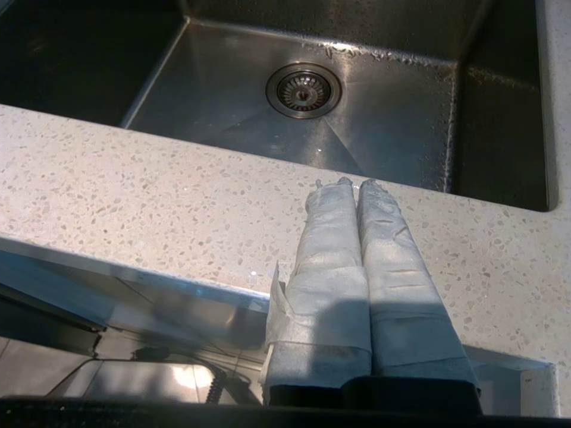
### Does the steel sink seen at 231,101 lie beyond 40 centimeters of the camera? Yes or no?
Yes

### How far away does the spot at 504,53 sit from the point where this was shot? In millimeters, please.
Approximately 433 millimeters

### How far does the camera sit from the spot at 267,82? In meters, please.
Approximately 0.623 meters

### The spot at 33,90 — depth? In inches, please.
Approximately 17.2 inches

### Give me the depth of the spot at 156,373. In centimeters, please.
Approximately 77.4 centimeters

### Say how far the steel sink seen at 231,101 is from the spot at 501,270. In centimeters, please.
Approximately 48.2 centimeters

